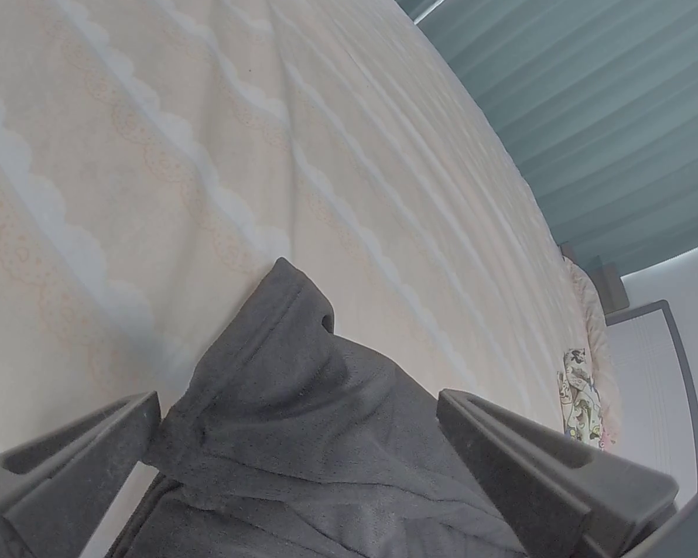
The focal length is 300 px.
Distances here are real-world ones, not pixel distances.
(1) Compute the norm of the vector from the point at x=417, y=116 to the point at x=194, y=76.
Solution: I'd say 34.4 cm.
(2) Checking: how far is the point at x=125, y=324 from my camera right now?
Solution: Approximately 9.7 cm.
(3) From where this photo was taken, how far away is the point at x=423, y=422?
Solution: I'd say 19.3 cm.
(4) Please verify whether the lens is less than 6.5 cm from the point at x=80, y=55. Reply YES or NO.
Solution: NO
